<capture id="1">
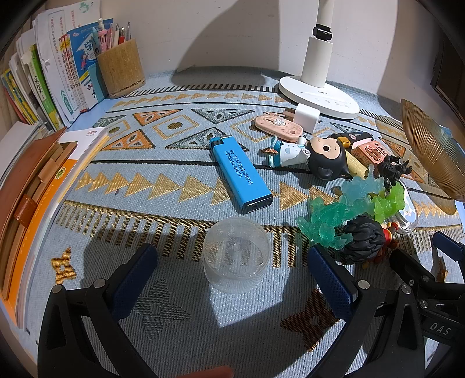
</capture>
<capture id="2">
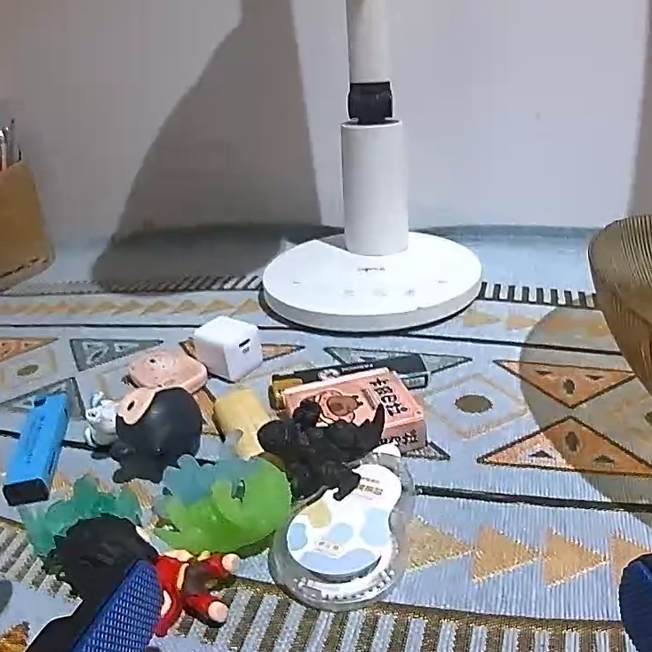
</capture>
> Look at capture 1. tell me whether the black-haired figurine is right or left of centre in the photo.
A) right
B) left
A)
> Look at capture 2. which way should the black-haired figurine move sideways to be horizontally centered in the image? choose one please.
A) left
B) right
B)
